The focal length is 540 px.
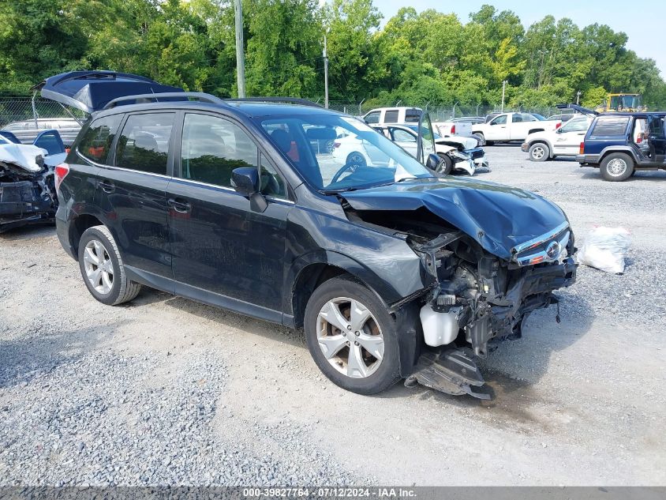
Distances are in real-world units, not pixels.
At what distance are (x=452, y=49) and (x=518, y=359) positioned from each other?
74.4m

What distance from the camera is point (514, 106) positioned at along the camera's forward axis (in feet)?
235

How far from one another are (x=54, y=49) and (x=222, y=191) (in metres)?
34.5

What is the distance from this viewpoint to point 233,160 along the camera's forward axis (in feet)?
13.7

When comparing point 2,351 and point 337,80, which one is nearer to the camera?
point 2,351

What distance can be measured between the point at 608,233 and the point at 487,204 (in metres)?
3.59

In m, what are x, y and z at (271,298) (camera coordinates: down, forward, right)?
(0.37, 4.01, -0.46)

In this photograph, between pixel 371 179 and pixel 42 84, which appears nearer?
pixel 371 179

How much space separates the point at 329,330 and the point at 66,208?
3.47m

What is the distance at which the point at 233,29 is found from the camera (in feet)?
165

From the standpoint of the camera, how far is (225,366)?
418 cm

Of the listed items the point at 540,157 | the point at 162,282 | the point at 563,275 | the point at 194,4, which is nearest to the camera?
the point at 563,275

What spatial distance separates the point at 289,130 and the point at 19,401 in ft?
9.01

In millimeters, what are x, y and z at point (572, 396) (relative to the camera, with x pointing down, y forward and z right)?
(1010, 3698, 1648)

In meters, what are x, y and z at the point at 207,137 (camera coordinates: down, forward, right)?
(-0.92, 4.38, -1.02)

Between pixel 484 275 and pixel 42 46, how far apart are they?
36.2 meters

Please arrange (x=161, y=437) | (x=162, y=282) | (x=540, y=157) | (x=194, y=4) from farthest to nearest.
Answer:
(x=194, y=4) → (x=540, y=157) → (x=162, y=282) → (x=161, y=437)

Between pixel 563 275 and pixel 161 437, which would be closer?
pixel 161 437

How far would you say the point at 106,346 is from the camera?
4.57 metres

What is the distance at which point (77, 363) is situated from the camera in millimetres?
4263

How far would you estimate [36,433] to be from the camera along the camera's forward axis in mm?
3335

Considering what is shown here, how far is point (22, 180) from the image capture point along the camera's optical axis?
8.50 m

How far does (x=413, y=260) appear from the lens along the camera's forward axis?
326cm
